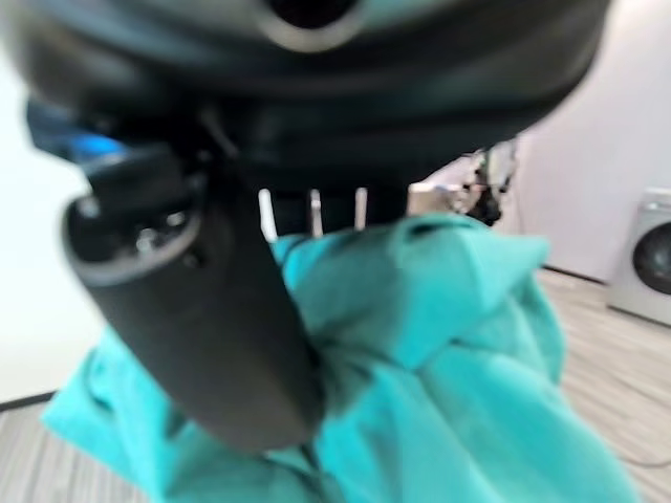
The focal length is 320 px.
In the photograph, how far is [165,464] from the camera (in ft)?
0.284

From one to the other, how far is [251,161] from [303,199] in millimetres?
72

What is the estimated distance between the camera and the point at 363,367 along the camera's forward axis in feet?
0.286

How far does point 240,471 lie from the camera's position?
0.308 feet

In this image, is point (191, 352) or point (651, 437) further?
point (651, 437)

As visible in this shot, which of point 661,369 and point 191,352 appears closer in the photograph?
point 191,352

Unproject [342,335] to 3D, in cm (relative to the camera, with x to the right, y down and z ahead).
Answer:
(0.2, 2.1, 9.2)

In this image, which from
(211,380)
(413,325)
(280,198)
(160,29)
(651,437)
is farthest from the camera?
(651,437)

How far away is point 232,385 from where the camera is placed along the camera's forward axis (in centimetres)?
6.9

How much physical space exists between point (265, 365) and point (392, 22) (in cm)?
6.7

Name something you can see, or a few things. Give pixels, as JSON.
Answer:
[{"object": "washing machine", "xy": [646, 262]}, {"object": "cloth", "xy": [461, 356]}]

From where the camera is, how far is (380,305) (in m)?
0.091

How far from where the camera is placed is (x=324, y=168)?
7.2 cm

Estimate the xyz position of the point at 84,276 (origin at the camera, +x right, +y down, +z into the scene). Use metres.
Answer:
(-0.042, 0.002, 0.053)

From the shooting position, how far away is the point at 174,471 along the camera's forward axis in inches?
3.44

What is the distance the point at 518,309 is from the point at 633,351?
1.656m

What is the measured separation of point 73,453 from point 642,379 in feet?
6.374

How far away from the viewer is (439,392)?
0.289 ft
